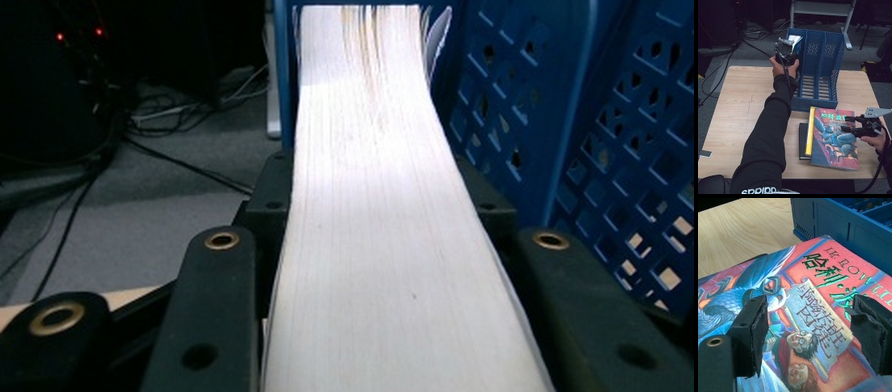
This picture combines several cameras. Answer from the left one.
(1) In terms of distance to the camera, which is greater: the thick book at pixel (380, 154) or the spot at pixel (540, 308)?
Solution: thick book at pixel (380, 154)
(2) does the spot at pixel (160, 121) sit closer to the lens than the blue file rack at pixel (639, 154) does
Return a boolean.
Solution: False
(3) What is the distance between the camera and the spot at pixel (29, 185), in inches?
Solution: 50.0
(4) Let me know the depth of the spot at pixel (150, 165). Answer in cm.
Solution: 141.9
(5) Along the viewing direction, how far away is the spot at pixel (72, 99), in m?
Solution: 1.197
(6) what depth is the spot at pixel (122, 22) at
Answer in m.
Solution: 1.555
